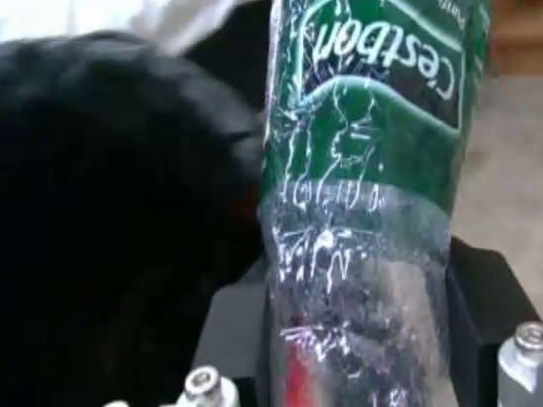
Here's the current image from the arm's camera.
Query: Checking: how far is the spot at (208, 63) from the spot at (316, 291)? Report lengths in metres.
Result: 0.593 metres
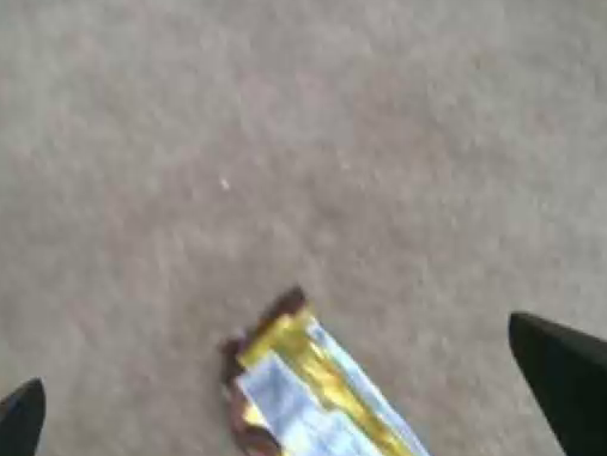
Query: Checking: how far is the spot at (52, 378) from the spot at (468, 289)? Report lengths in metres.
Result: 0.239 metres
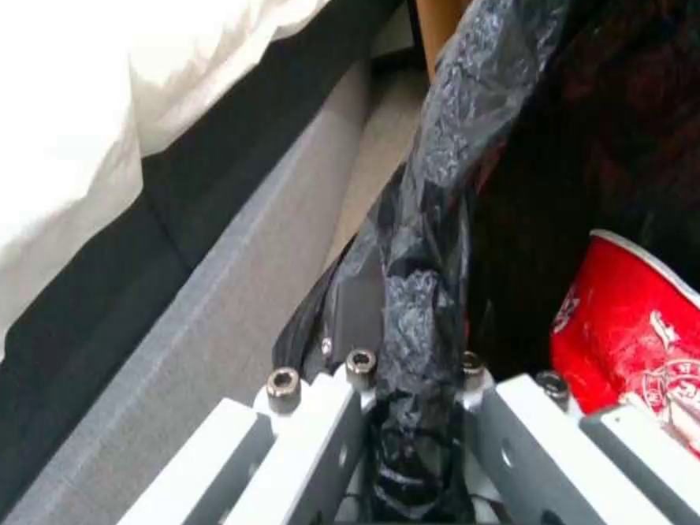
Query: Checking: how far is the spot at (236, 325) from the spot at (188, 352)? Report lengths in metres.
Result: 0.072 metres
